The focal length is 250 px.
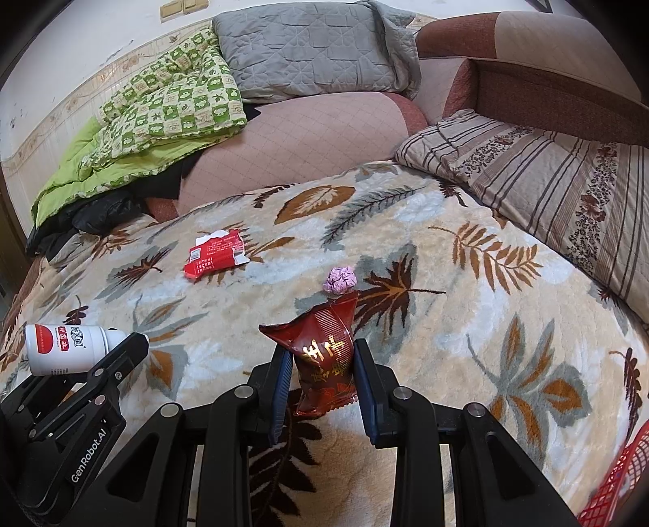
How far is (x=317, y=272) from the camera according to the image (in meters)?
0.28

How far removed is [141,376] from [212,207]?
0.38 metres

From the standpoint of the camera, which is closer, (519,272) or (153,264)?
(519,272)

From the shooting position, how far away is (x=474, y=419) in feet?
0.20

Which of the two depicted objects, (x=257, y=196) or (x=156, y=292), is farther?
(x=257, y=196)

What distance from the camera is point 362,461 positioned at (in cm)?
12.8

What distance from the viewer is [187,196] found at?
510 millimetres

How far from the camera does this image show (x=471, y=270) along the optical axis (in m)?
0.24

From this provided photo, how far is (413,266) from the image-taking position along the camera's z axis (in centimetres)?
26.7

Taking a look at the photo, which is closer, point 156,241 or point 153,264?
point 153,264

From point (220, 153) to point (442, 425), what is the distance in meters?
0.60

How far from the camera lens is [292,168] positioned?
0.53 meters

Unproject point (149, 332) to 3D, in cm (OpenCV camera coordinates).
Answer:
(-19.6, 5.9, 23.2)

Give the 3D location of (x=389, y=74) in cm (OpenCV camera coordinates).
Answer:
(21.1, -62.6, 54.2)

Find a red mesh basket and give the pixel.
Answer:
(617, 483)

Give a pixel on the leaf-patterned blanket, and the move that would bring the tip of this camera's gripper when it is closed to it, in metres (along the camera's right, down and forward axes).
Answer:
[446,324], offset (0.114, 0.004, 0.074)

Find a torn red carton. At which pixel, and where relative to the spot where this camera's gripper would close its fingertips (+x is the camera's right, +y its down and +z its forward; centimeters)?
(217, 253), offset (-12.8, -6.9, 16.0)

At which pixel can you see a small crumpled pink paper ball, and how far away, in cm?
(342, 280), 24.0 cm

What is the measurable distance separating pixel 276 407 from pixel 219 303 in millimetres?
207

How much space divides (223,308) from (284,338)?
0.17m

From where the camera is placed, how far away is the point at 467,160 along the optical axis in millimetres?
394

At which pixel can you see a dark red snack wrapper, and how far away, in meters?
[325,357], 0.106 meters
